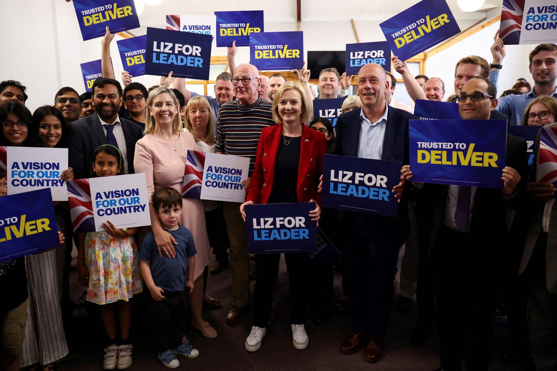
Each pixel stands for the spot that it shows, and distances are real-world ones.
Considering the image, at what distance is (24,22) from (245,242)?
20.2 ft

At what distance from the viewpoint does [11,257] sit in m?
1.95

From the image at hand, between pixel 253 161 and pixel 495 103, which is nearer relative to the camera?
pixel 495 103

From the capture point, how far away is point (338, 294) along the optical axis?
3498 mm

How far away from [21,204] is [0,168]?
217mm

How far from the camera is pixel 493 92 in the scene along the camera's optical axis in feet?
6.98

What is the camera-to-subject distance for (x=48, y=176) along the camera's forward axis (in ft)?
7.60

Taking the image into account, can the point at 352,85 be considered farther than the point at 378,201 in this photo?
Yes

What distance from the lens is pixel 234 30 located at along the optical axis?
4480 mm

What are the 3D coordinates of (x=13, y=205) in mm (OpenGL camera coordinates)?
(-1416, -108, -1974)

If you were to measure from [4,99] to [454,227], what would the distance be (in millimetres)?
3557

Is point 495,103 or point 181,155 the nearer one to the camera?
point 495,103

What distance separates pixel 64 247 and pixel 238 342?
1446mm

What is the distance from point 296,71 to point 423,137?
2.42 metres

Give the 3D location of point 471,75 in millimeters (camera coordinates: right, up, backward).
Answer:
(1562, 890, -2986)

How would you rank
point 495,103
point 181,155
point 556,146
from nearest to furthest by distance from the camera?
point 556,146
point 495,103
point 181,155

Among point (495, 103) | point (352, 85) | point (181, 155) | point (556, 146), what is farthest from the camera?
point (352, 85)

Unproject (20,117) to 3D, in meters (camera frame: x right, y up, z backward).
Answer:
(-1.64, 0.43, -2.35)

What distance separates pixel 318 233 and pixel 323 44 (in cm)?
946

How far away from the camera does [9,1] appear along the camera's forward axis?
19.3ft

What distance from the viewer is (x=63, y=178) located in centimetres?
237

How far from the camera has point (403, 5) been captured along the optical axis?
405 inches

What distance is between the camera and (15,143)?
2365 millimetres
